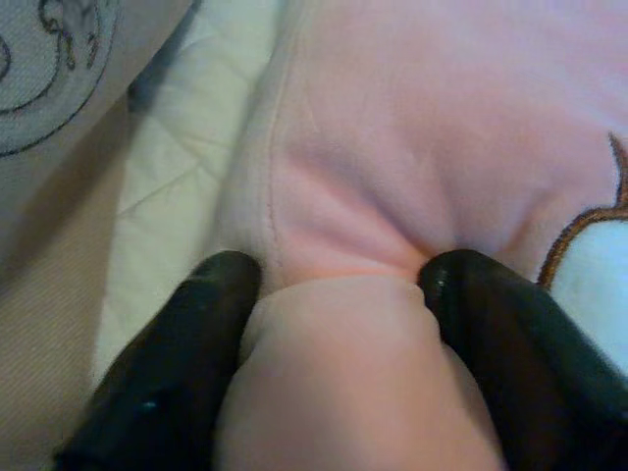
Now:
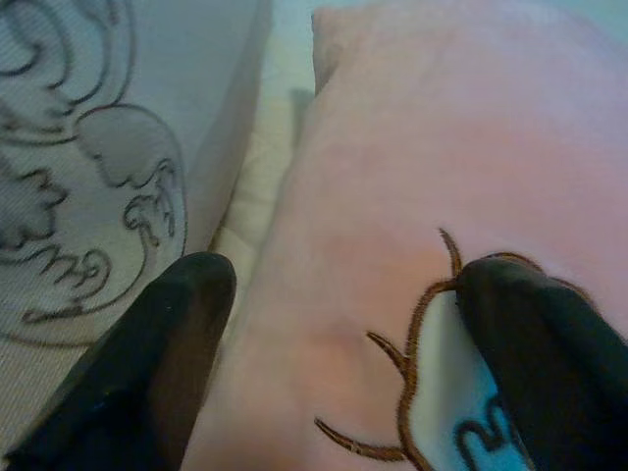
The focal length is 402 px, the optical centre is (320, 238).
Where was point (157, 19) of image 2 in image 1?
out of view
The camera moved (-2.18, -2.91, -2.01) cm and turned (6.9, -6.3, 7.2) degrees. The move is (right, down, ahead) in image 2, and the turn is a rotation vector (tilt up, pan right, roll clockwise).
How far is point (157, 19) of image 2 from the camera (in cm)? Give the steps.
Match in image 1: out of view, so can't triangulate
Depth ≈ 16.0 cm
